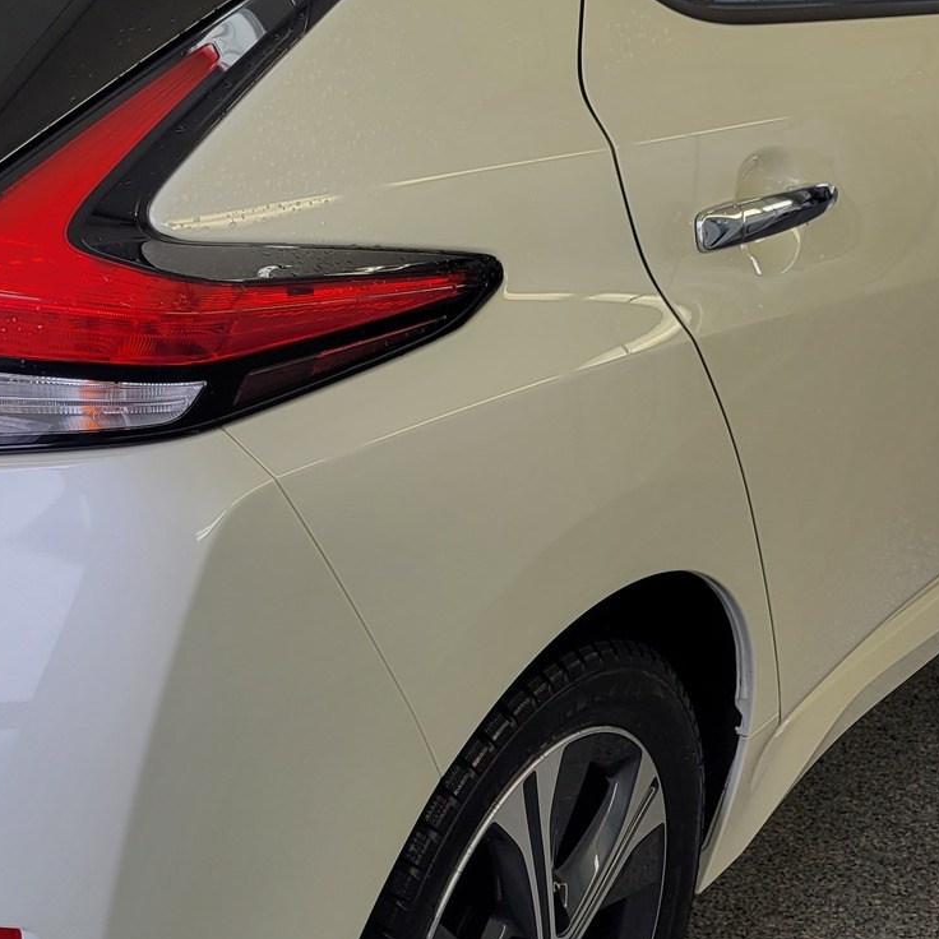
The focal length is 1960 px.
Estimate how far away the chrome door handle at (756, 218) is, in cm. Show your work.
Edges: (694, 233), (835, 200)
Real size ≈ 12.6 cm
Size in the image = √((835 − 694)² + (233 − 200)²) = 145 px
Distance from the camera = focal length × real size ÷ size in the image = 1960 × 12.6 ÷ 145 = 170.3 cm
